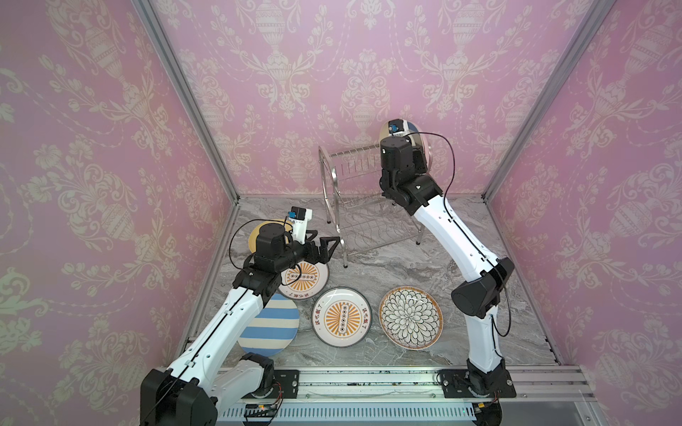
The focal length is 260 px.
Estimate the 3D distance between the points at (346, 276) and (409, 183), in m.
0.517
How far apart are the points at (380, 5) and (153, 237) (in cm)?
91.2
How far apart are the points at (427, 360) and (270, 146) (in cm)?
94.9
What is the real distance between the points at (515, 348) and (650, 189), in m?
0.542
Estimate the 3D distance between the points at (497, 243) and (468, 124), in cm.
48.7
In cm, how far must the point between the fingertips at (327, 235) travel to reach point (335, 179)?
16.5
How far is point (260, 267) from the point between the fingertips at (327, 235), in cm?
22.3
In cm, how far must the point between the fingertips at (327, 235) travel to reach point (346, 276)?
27.5
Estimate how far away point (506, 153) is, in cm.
108.4
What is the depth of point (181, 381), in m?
0.410
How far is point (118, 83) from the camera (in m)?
0.655
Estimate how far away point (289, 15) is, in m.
0.738
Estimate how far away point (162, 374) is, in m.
0.405
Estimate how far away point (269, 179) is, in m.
1.207
